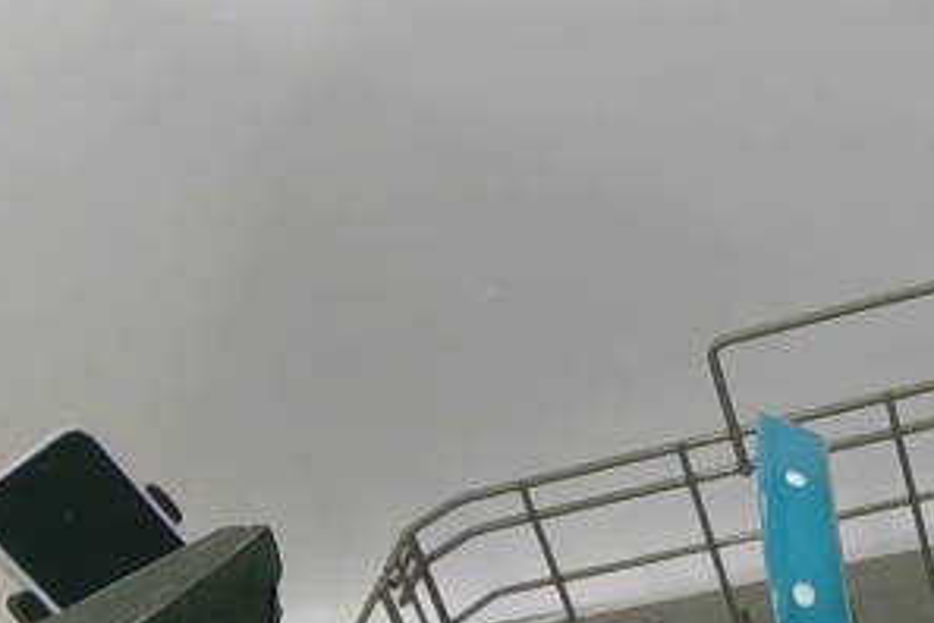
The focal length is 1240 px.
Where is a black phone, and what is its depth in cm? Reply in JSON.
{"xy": [67, 520], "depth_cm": 58.7}
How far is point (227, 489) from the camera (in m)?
0.849
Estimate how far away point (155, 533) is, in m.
0.612
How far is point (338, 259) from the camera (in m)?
0.765
